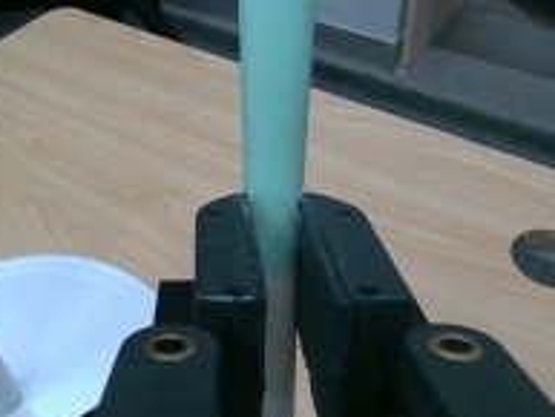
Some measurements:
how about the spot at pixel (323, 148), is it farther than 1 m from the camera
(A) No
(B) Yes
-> (A)
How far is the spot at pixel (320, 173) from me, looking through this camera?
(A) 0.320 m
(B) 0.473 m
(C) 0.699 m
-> (B)
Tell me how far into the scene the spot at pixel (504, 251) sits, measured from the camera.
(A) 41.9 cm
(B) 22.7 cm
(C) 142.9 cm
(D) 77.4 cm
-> (A)
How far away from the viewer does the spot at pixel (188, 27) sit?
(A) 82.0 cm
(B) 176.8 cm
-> (B)
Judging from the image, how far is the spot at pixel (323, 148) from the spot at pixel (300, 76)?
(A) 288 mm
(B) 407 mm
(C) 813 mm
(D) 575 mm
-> (B)
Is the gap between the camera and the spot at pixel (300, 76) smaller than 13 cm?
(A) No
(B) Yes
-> (B)
